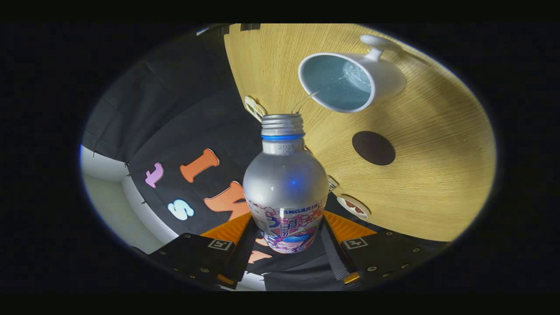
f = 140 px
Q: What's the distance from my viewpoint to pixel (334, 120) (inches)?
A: Somewhere near 9 in.
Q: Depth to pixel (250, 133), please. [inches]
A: It's about 27 in away.
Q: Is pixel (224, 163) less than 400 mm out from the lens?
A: no
